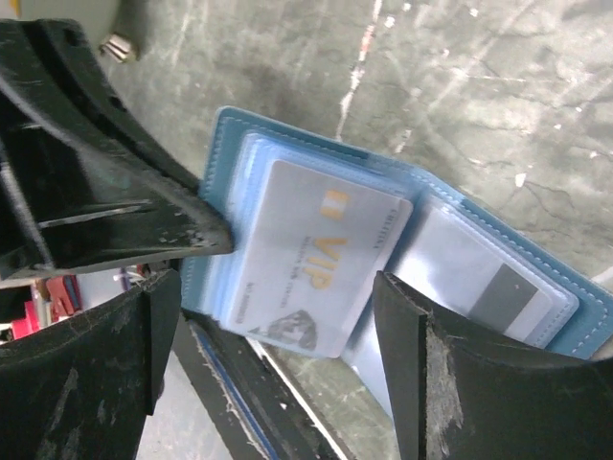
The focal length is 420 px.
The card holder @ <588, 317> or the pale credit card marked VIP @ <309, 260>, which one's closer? The card holder
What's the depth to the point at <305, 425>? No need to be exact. 25 centimetres
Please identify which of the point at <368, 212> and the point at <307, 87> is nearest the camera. The point at <368, 212>
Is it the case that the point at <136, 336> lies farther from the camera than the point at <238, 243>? No
